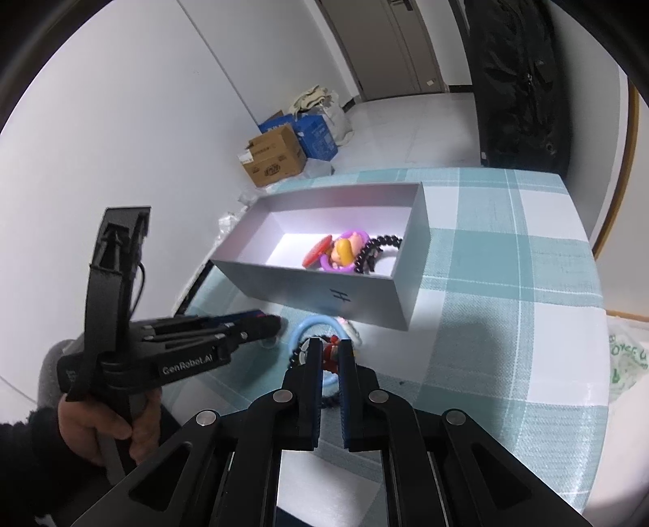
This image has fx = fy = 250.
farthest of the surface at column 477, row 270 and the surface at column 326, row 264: The surface at column 326, row 264.
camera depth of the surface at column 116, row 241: 3.8 in.
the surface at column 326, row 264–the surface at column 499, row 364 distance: 6.5 in.
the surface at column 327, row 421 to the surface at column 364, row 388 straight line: 3.9 in.
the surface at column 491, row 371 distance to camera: 5.1 in.
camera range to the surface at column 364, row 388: 3.1 in.
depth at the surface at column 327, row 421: 6.0 in.
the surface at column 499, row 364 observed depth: 5.1 in.
